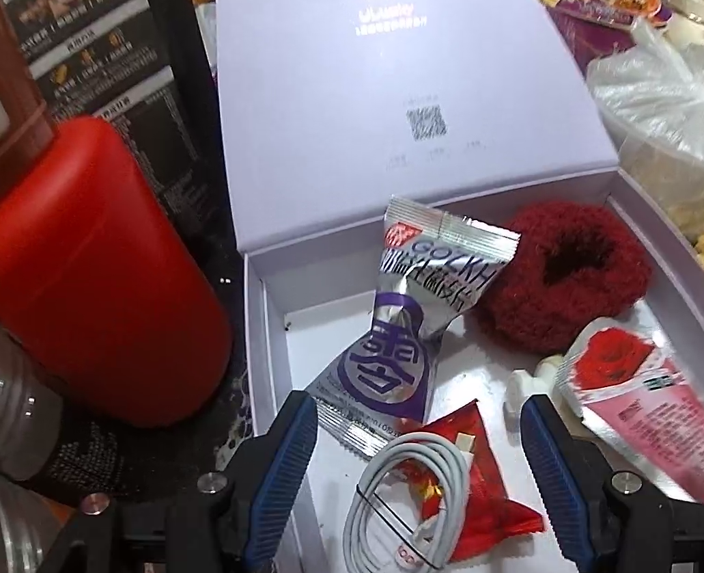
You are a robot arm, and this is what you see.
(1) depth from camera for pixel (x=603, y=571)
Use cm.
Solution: About 5.4 cm from the camera.
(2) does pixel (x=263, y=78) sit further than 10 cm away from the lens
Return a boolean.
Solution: true
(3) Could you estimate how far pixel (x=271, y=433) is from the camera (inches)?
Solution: That's 3.9 in.
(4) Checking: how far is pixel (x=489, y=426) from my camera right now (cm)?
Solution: The depth is 18.7 cm.
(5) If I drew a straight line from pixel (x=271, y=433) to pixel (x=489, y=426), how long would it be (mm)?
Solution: They're about 127 mm apart.
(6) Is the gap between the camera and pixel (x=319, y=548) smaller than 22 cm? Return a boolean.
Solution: true
